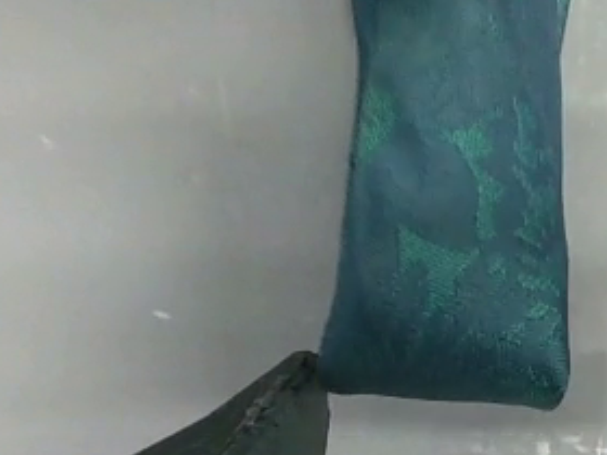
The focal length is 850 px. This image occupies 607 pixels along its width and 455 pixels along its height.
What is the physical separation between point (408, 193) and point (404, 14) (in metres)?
0.028

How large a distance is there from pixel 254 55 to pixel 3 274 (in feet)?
0.224

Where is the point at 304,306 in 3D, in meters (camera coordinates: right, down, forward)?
(0.001, 0.015, 0.167)

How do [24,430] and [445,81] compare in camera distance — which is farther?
[24,430]

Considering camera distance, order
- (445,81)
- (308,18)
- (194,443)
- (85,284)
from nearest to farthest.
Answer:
1. (194,443)
2. (445,81)
3. (308,18)
4. (85,284)

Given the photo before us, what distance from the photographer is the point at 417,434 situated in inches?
6.56

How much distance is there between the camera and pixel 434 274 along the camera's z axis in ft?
0.416

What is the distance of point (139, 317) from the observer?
17.7 centimetres

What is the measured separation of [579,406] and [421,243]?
5.6cm

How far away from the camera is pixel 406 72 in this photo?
130 mm

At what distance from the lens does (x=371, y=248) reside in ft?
0.426

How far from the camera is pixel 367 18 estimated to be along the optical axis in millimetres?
143

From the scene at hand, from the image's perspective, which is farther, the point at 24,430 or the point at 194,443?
the point at 24,430

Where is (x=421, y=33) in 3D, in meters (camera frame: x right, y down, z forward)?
(0.018, -0.030, 0.130)

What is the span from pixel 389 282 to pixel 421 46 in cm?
3.7

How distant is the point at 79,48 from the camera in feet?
0.554

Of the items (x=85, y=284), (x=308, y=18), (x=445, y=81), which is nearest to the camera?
(x=445, y=81)

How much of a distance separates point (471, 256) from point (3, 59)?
0.328ft

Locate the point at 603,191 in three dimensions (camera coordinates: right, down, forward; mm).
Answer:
(54, -7, 148)

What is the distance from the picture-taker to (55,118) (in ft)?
0.567

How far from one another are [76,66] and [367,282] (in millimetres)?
75

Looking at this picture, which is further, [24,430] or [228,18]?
[24,430]

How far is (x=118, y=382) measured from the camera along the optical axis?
0.181 meters
